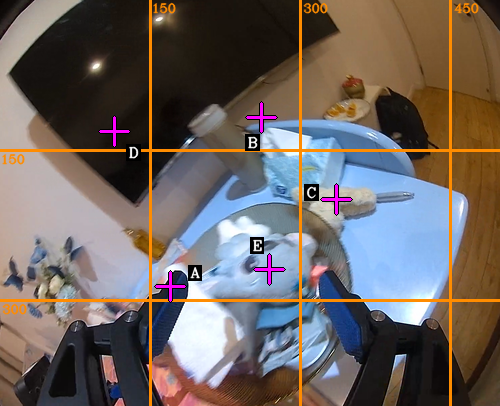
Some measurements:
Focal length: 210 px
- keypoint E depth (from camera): 18.0 cm
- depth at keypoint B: 64.2 cm
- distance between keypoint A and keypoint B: 64.5 cm
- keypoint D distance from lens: 35.3 cm
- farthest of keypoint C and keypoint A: keypoint C
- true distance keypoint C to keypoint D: 44.4 cm
